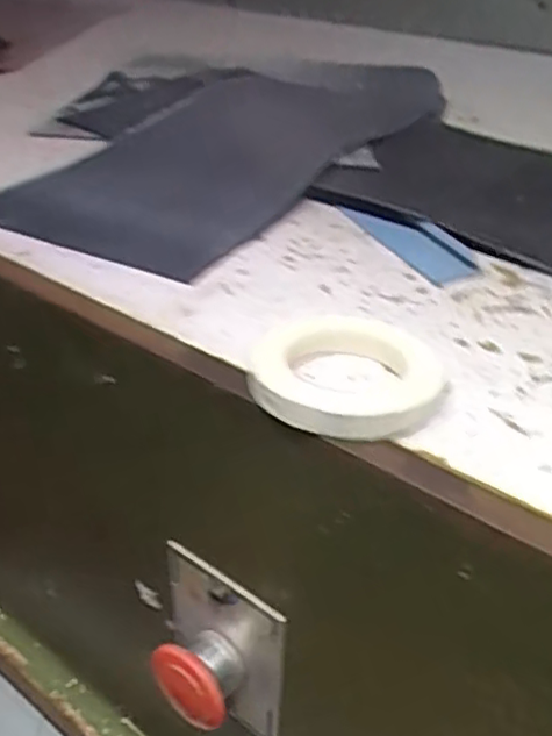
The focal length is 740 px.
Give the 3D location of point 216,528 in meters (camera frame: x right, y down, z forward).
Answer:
(-0.024, 0.064, 0.296)

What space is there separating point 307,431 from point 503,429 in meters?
0.06

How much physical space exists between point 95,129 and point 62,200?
0.368ft

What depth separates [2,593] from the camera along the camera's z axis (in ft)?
1.60

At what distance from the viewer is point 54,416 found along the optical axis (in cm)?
32.6

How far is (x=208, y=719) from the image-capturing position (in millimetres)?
303

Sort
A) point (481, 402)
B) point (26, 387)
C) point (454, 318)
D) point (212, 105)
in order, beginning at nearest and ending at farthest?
point (481, 402), point (454, 318), point (26, 387), point (212, 105)

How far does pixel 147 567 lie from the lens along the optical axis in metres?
0.34

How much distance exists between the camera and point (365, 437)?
22.3 cm

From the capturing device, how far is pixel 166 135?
455 mm

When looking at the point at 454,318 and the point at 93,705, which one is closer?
the point at 454,318

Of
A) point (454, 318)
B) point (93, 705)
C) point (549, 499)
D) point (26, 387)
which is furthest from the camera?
point (93, 705)

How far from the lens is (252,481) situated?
0.27m

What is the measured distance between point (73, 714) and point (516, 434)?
341mm

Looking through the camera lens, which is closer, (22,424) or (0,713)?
(22,424)

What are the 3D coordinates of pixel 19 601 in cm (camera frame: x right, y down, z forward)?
(-16.8, 15.3, 48.2)

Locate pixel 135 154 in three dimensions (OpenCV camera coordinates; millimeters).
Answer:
(-83, -127, 441)

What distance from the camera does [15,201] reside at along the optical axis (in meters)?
0.36

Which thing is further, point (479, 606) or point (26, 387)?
point (26, 387)

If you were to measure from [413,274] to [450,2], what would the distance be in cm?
123.8

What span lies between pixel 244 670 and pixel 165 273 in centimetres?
17.0

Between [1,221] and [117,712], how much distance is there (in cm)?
28.8

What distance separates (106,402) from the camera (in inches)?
11.58
